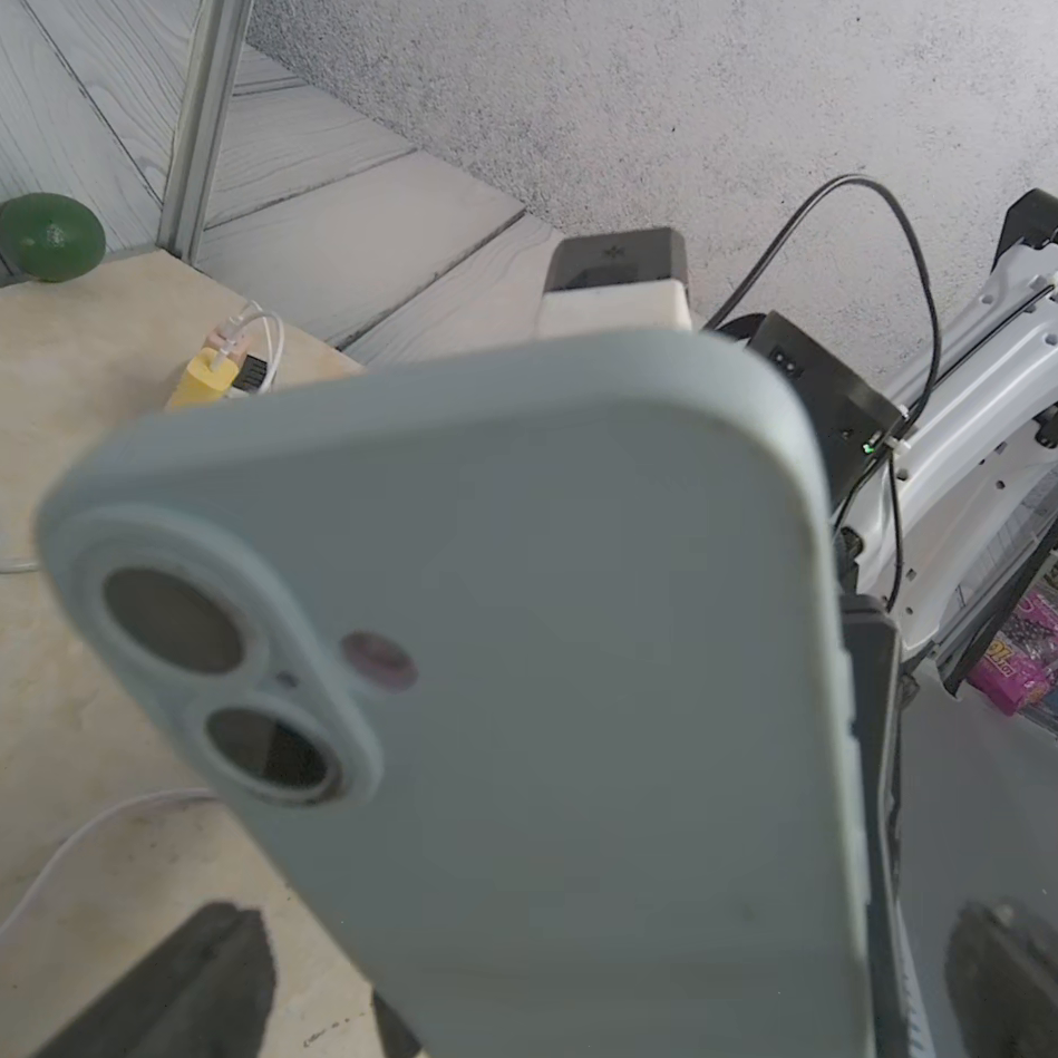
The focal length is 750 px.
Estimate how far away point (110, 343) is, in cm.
58.3
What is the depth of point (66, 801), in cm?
33.4
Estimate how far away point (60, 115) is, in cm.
62.8
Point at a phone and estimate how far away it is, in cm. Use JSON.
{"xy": [456, 597], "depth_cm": 6.3}
